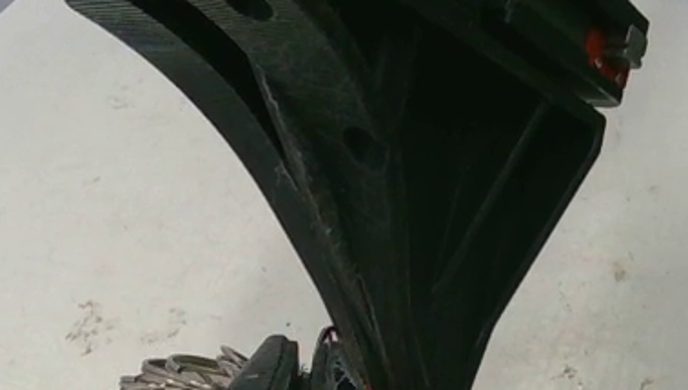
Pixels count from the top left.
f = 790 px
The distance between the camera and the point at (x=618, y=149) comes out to 0.40 meters.
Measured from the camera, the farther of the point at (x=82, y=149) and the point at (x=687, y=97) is the point at (x=82, y=149).
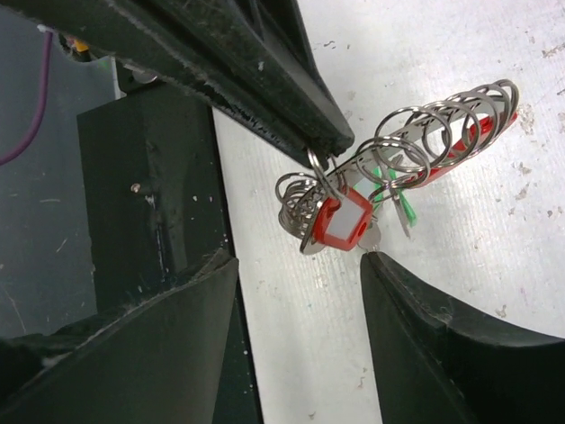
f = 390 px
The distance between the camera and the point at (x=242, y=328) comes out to 0.30 meters.
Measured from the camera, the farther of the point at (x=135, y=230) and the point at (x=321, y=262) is the point at (x=135, y=230).
